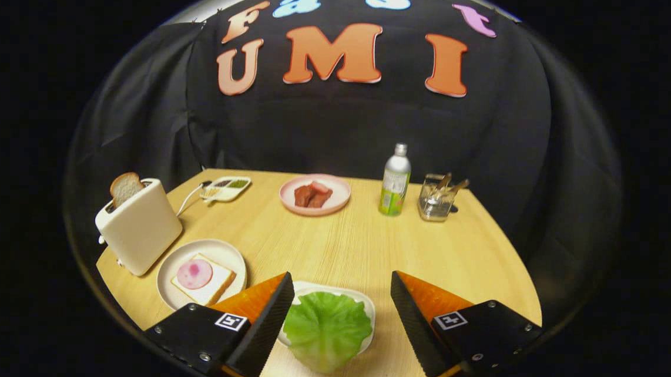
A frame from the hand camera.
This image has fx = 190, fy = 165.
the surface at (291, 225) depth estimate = 411 mm
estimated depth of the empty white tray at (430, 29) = no empty white tray visible
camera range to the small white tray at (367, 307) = 219 mm
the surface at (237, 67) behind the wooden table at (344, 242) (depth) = 273 mm
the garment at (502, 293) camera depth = no garment in this image
